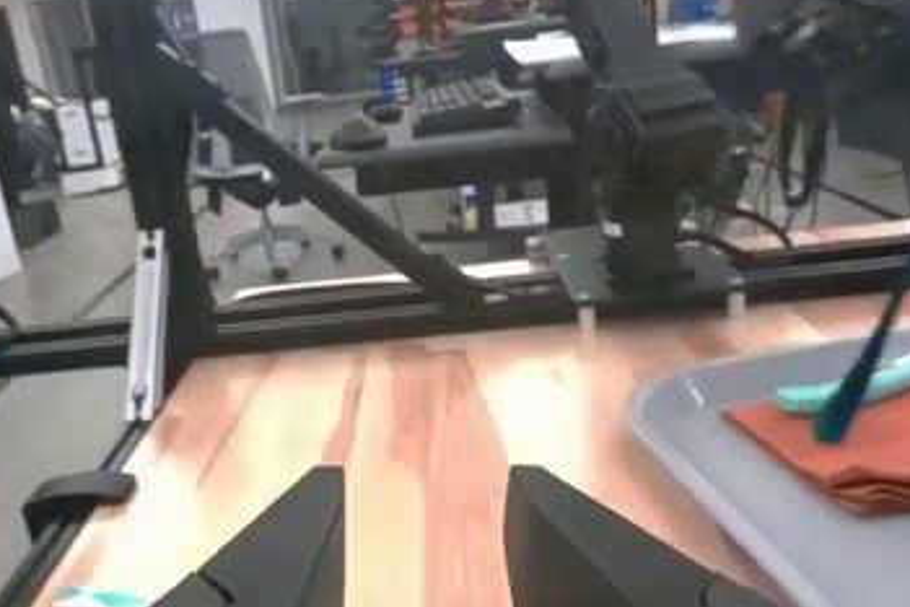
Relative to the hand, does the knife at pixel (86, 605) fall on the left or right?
left

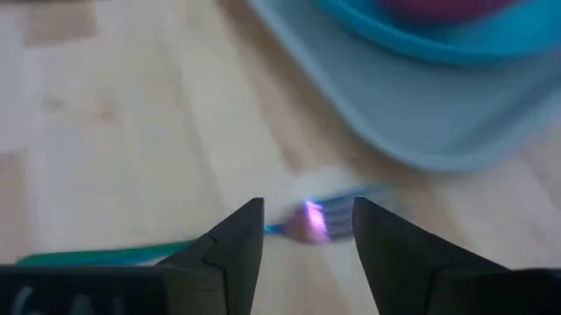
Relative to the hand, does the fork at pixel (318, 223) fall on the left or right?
right

